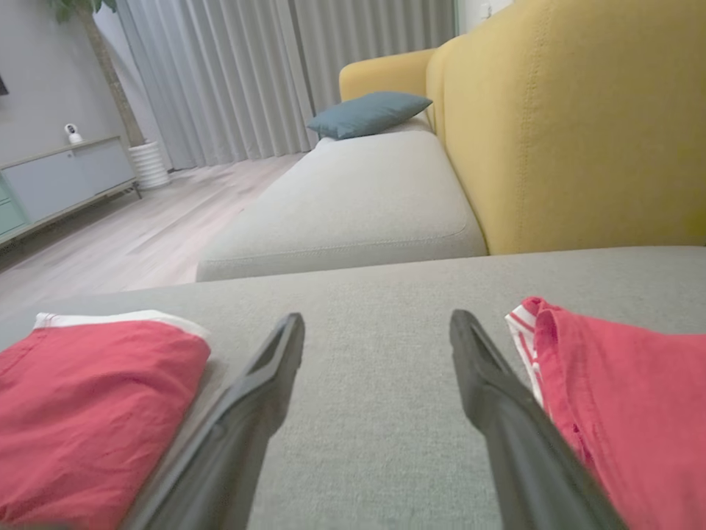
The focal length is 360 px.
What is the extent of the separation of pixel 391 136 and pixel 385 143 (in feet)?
0.44

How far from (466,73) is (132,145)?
329.0cm

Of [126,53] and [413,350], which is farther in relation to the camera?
[126,53]

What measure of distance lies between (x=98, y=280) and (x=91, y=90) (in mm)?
2323

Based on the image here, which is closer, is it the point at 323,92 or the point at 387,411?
the point at 387,411

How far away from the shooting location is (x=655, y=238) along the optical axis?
0.50 m

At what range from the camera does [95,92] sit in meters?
3.11

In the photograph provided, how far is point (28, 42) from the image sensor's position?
2.59 meters

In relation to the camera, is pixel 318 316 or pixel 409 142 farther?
pixel 409 142

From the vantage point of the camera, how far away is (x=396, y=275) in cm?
43.0

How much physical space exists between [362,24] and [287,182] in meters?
2.96

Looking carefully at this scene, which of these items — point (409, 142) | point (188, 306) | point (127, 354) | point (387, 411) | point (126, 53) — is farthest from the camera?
point (126, 53)

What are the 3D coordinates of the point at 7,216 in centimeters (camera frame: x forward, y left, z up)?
(204.1, 190.1, 27.0)

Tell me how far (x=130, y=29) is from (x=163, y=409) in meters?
4.43

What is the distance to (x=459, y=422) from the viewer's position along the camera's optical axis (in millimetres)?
226

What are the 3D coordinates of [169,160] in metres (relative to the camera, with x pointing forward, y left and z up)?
(4.072, 1.972, 1.115)

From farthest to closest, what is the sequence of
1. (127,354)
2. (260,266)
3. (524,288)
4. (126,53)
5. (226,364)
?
(126,53)
(260,266)
(524,288)
(226,364)
(127,354)

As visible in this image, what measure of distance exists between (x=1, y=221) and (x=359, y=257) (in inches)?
93.38

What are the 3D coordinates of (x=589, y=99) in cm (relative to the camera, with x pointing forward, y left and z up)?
(43.9, -29.0, 20.4)

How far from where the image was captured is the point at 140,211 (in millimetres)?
2677

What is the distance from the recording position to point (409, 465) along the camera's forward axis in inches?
8.18

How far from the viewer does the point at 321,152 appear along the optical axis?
138.3 cm

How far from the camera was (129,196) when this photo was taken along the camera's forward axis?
128.24 inches
